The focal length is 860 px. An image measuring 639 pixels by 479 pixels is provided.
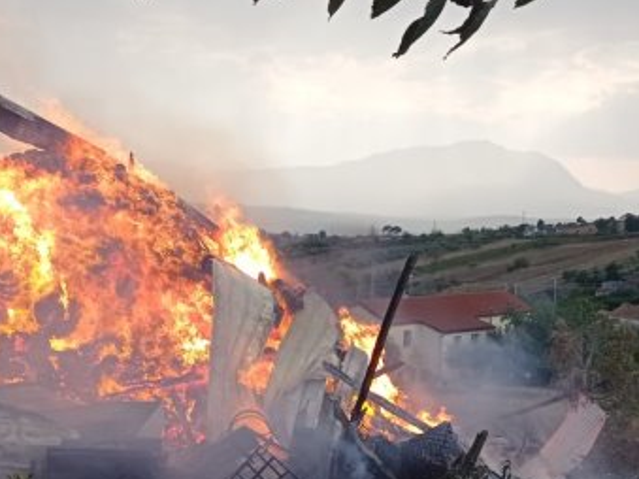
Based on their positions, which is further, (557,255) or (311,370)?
(557,255)

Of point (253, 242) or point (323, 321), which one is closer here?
point (323, 321)

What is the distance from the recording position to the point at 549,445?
12462mm

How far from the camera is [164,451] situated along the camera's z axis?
11398mm

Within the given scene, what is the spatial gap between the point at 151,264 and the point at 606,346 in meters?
8.38

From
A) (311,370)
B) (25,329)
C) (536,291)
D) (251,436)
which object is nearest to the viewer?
(251,436)

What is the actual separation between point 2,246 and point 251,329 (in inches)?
203

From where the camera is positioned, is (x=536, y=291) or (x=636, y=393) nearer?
(x=636, y=393)

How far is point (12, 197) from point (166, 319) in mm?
3409

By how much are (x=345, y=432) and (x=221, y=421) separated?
325 centimetres

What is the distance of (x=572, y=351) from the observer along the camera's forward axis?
614 inches

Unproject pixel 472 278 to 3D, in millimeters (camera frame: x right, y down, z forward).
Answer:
(13033, 3311, 72604)

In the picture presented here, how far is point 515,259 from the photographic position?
77.0 metres

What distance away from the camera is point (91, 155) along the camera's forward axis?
14.9 m

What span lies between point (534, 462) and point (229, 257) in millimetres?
6358

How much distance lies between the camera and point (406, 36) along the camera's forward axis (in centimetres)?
145

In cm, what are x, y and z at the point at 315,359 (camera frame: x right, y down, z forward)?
(-5, 178, 1274)

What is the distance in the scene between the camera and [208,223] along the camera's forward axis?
15.6 m

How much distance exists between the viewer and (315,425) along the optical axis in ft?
36.1

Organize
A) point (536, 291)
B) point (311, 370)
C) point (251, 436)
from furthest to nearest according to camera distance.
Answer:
point (536, 291), point (311, 370), point (251, 436)

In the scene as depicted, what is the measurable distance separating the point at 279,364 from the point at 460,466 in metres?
4.76

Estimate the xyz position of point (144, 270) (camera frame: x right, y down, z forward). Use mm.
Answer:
(-2943, 540, 14798)

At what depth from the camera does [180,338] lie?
48.0 feet
